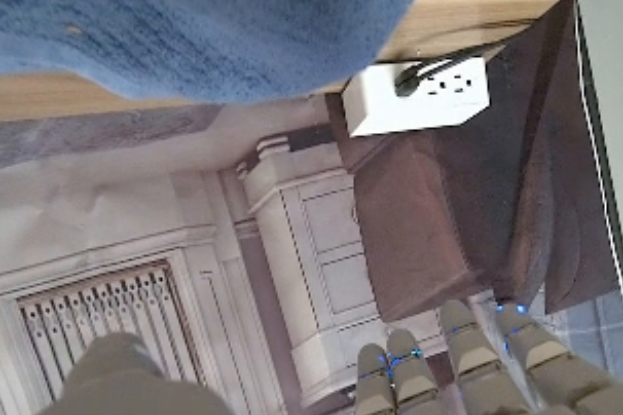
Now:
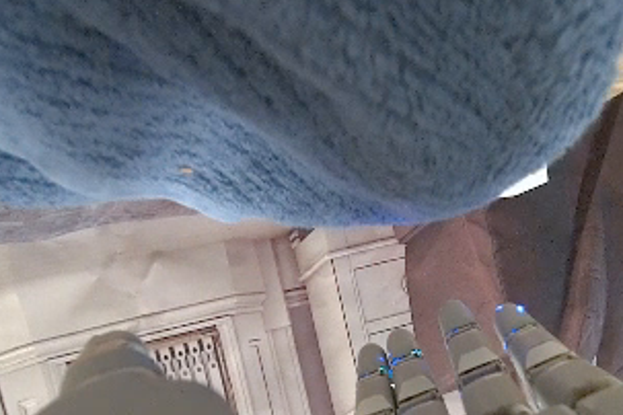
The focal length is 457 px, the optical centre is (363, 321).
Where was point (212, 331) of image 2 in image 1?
[164, 264]
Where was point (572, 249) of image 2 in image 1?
[519, 176]
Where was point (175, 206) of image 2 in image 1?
[117, 138]
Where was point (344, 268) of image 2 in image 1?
[293, 198]
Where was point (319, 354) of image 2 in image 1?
[272, 284]
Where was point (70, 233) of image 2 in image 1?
[9, 166]
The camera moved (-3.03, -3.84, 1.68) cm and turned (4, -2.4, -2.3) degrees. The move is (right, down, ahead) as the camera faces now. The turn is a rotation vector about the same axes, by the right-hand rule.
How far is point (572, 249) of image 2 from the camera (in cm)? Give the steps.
Match in image 1: (519, 176)
Lens distortion: small, but non-square pixels can throw off triangulation
Depth ≈ 56.6 cm
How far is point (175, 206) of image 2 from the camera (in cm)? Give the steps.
Match in image 1: (117, 138)
Lens distortion: small, but non-square pixels can throw off triangulation
Depth ≈ 45.3 cm
